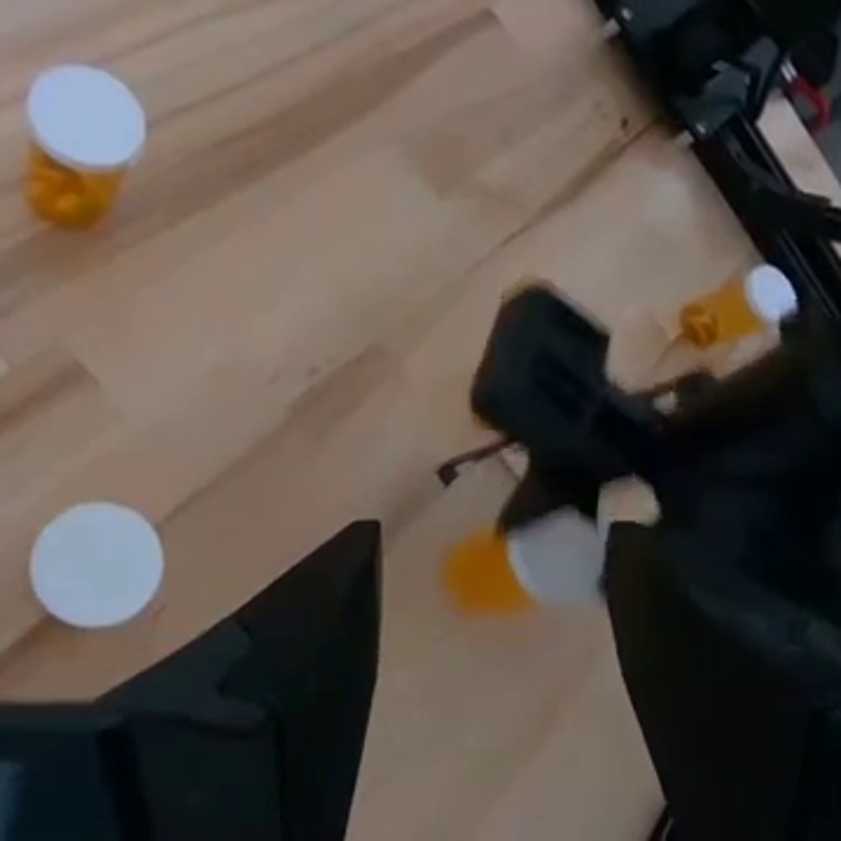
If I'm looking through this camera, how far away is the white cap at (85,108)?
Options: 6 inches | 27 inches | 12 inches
12 inches
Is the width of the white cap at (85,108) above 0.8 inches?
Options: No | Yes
Yes
